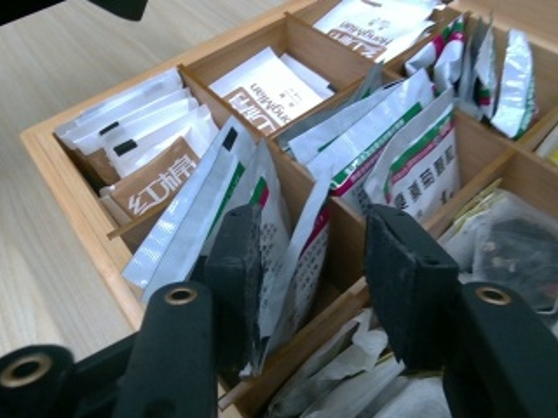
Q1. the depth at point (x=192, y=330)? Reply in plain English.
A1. I'd estimate 6 cm.

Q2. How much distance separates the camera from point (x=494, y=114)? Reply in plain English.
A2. Somewhere near 17 cm.

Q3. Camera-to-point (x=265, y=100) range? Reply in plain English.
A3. Somewhere near 20 cm.

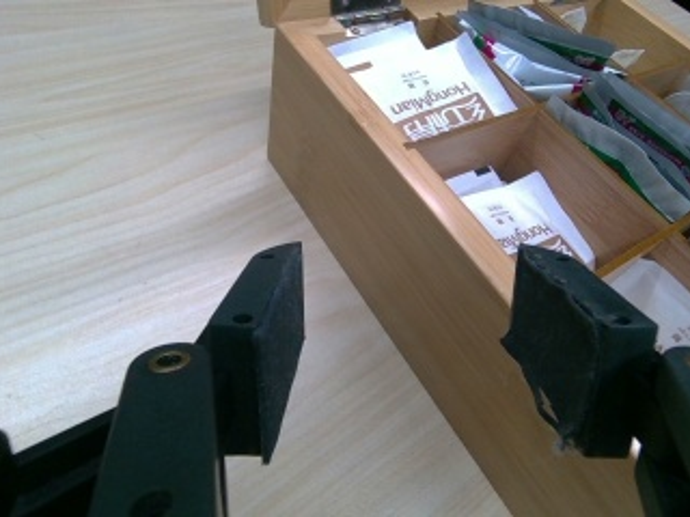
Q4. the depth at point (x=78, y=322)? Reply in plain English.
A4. I'd estimate 18 cm.

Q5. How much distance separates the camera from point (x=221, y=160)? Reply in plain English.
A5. Somewhere near 24 cm.

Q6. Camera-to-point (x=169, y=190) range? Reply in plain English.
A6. Somewhere near 23 cm.

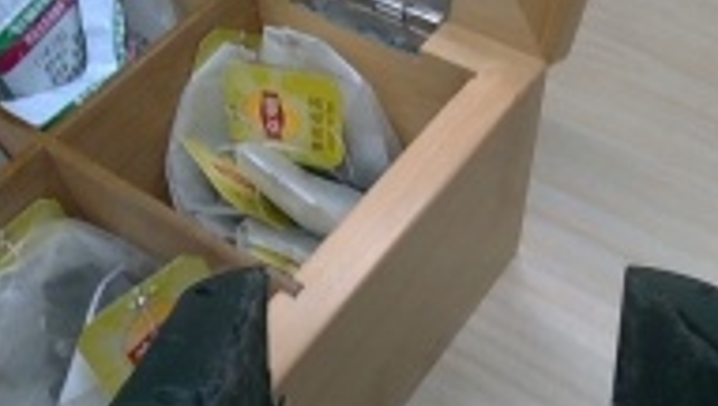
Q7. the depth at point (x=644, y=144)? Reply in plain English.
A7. I'd estimate 27 cm.

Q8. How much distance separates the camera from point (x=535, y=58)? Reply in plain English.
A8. Somewhere near 19 cm.

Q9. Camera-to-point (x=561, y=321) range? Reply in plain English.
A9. Somewhere near 23 cm.

